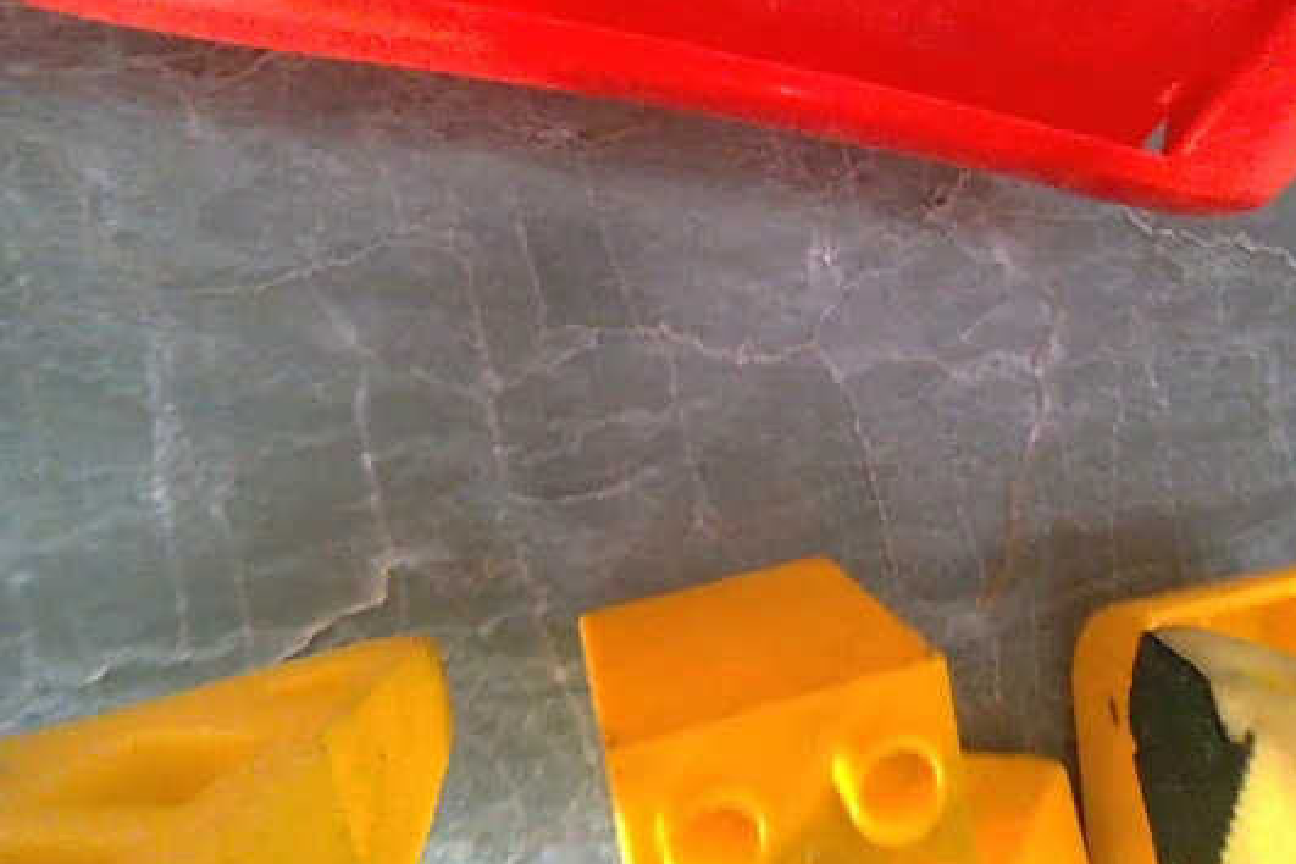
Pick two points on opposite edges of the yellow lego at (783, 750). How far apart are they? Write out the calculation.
Real size ≈ 3.1 cm
Edges: (610, 779), (952, 723)
Apparent size = √((952 - 610)² + (779 - 723)²) = 347 px
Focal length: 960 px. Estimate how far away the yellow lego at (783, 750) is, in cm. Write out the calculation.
Distance from the camera = focal length × real size / apparent size = 960 × 3.1 / 347 = 8.6 cm
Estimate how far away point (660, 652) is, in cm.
10.1
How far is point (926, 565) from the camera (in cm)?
12.8
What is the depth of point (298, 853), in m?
0.069
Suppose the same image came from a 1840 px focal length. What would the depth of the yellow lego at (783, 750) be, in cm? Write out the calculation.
Distance from the camera = focal length × real size / apparent size = 1840 × 3.1 / 347 = 16.4 cm
